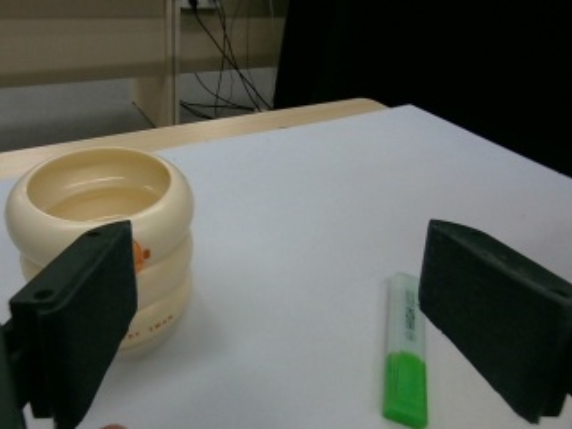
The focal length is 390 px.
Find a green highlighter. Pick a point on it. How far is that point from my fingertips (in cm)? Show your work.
Where the fingertips would meet: at (281, 240), depth ≈ 11.4 cm
Green highlighter: at (404, 403), depth ≈ 22.4 cm
Forward = object depth - fingertip depth = 22.4 - 11.4 = 11.0 cm
Right of the fingertips ≈ 8.1 cm
Down from the fingertips ≈ 10.2 cm
Distance = √(forward² + right² + down²) = √(11.0² + 8.1² + 10.2²) = 17.0 cm
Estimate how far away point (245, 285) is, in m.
0.30
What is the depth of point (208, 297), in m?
0.29
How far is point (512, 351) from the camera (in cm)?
7.4
